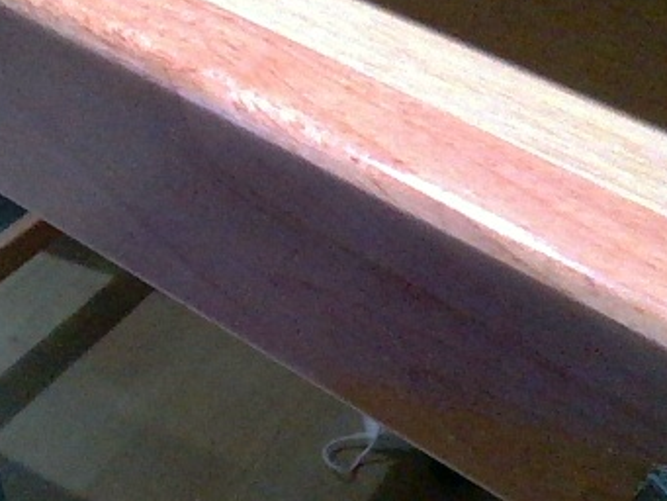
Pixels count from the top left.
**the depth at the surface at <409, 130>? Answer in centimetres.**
10.7 cm

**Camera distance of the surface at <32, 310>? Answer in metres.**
0.912 m

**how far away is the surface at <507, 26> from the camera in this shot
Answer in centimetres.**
18.0 cm

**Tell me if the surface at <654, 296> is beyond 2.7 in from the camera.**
yes

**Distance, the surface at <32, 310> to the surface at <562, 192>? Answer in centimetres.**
90.3 cm

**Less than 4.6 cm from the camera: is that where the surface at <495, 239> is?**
no

